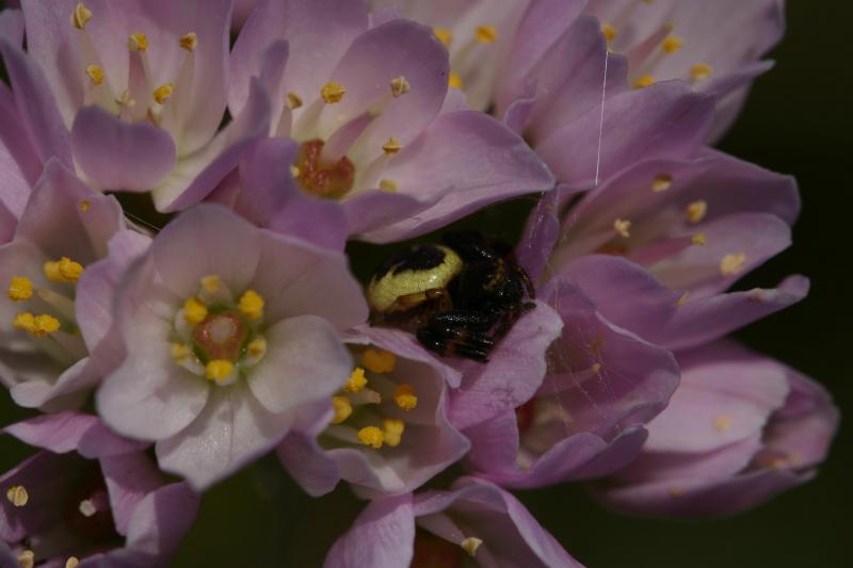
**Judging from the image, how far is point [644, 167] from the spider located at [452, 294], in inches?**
Straight line: 0.4 inches.

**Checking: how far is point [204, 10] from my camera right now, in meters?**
Its depth is about 0.078 meters.

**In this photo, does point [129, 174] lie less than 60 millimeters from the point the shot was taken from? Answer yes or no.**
No

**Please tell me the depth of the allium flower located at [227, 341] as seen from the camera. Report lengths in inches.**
The allium flower located at [227, 341] sits about 3.0 inches away.

